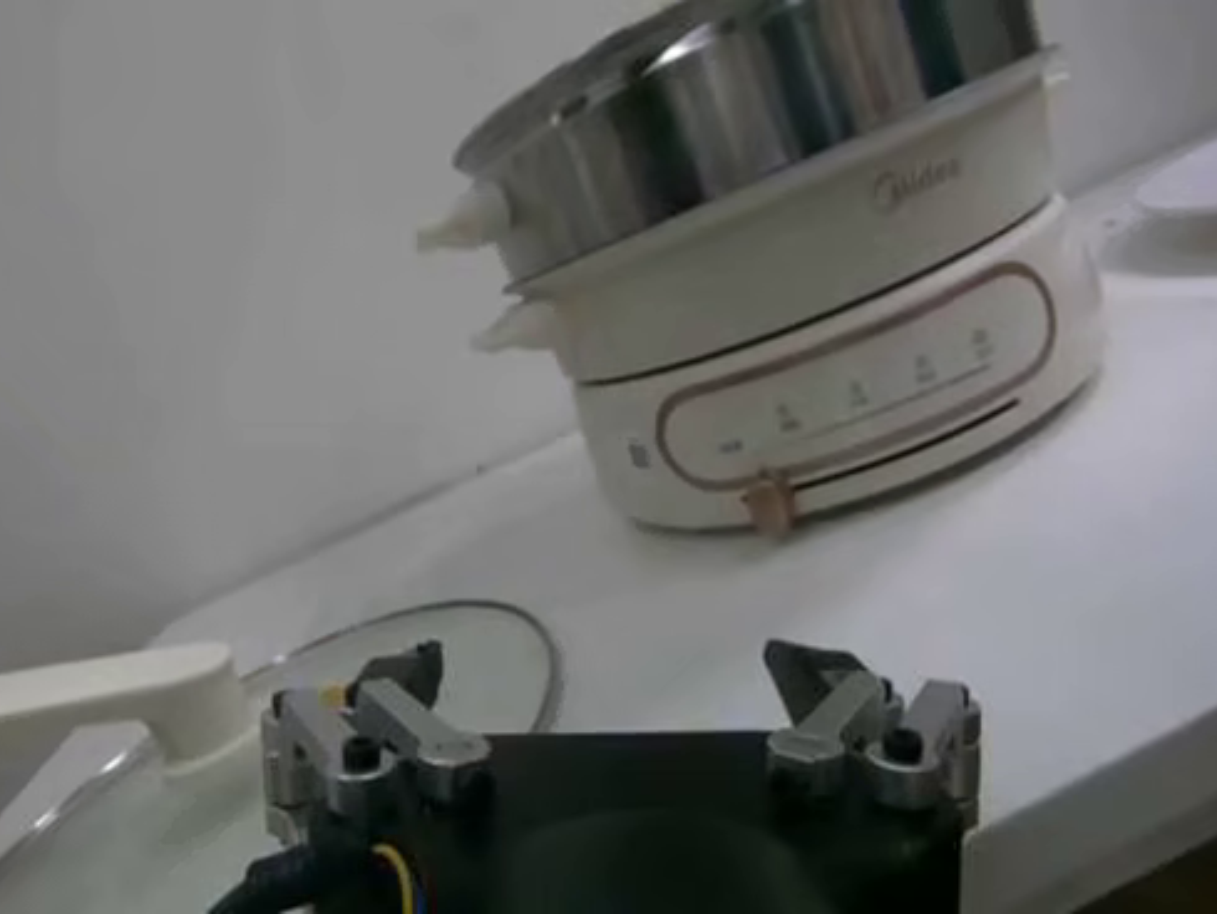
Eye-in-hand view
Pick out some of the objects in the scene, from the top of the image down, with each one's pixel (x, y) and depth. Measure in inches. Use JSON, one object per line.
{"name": "metal steamer pot", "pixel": [689, 105], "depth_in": 12.2}
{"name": "white electric cooker", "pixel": [781, 262], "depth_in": 12.7}

